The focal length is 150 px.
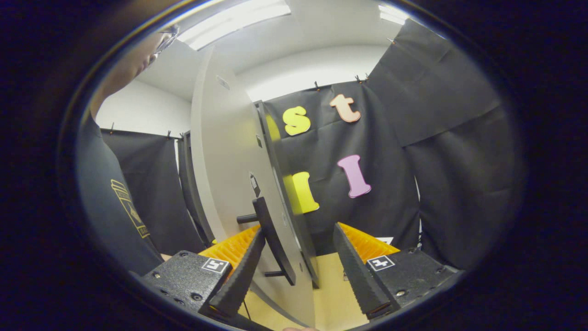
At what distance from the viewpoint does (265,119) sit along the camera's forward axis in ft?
1.549

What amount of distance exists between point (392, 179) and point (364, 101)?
2.086 feet

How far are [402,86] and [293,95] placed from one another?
2.556 ft

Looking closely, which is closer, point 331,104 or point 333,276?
point 333,276

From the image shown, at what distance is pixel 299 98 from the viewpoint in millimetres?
982

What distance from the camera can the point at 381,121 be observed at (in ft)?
2.709

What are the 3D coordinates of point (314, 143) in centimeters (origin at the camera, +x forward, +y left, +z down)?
(93.9, -12.9, -19.2)

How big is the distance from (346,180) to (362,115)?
0.509 metres

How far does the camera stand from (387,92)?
69.0cm

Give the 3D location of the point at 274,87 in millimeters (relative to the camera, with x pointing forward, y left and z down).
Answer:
(1095, 177, -808)

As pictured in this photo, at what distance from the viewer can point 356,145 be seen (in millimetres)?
847

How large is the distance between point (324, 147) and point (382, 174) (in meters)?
0.422

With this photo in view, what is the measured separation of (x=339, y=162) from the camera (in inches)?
33.94

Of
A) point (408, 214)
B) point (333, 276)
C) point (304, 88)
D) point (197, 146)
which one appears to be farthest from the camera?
point (304, 88)

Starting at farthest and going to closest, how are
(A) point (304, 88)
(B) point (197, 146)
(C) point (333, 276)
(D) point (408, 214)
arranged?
(A) point (304, 88)
(D) point (408, 214)
(C) point (333, 276)
(B) point (197, 146)

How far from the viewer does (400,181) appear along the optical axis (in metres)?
0.763

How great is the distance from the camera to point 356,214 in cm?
79.7

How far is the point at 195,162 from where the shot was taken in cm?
12.2

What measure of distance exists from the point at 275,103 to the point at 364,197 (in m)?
0.979

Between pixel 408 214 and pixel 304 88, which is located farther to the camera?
pixel 304 88

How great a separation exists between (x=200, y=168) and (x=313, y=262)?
56.1 cm

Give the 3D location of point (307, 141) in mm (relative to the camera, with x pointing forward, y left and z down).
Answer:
(949, -79, -207)
